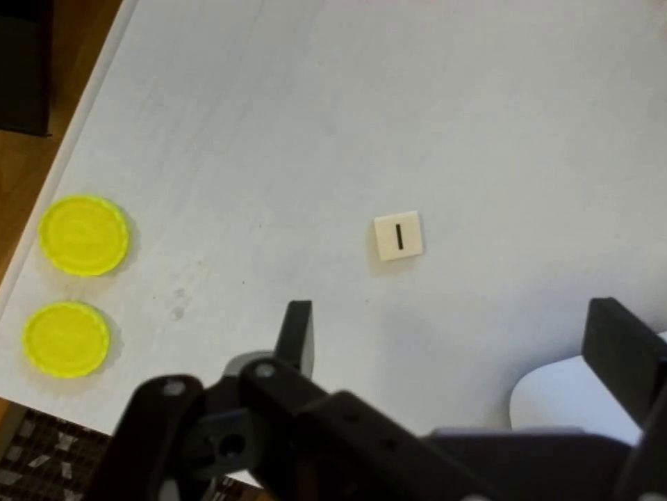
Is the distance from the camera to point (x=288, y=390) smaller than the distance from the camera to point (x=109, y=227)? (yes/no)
Yes.
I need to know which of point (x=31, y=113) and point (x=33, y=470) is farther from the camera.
Point (x=33, y=470).
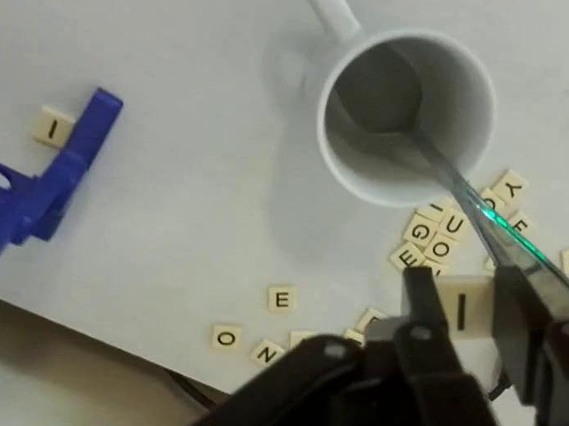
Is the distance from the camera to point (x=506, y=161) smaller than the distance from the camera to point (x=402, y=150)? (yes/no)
No.
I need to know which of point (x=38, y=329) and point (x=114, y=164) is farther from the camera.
Point (x=38, y=329).
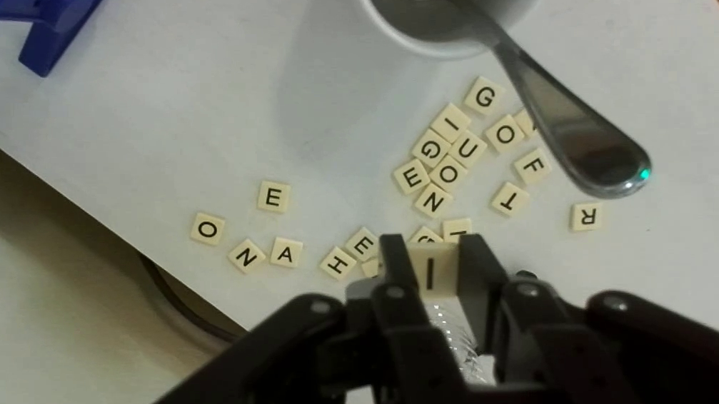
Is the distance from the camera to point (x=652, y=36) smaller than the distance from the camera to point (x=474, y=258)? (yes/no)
No.
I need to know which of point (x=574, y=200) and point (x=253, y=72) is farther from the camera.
Point (x=574, y=200).
